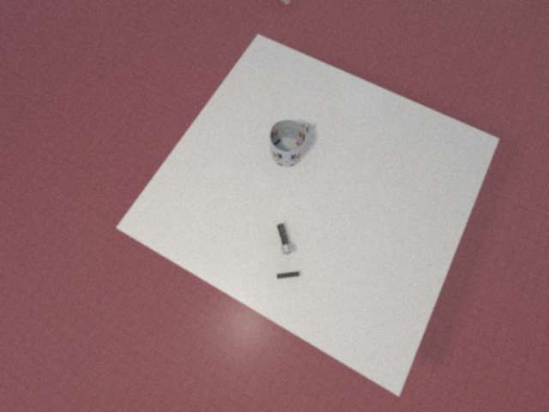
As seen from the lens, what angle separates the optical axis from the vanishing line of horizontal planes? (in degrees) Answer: 72
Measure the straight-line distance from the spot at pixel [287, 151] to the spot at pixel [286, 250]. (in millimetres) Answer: 282
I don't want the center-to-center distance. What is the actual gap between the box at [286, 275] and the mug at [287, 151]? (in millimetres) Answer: 284
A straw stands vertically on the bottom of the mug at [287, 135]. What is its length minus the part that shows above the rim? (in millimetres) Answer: 83
